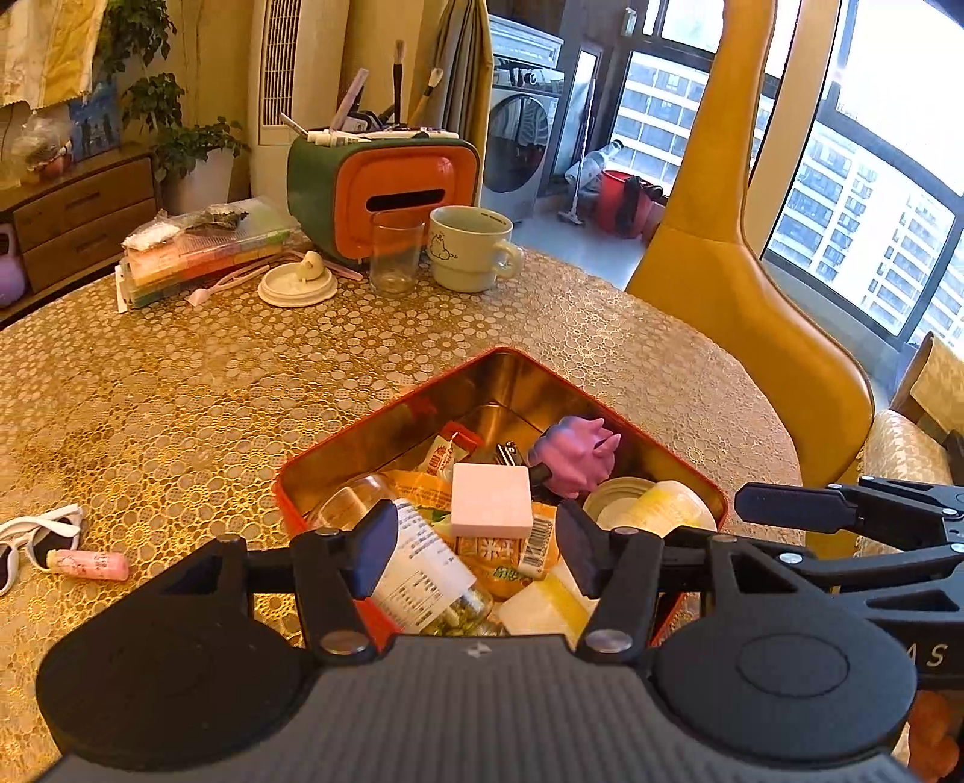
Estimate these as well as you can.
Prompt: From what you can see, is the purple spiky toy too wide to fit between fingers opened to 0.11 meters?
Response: no

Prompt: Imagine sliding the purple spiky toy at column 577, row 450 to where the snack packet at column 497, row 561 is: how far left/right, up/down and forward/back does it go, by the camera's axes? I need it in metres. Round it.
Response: 0.05 left; 0.06 down; 0.02 back

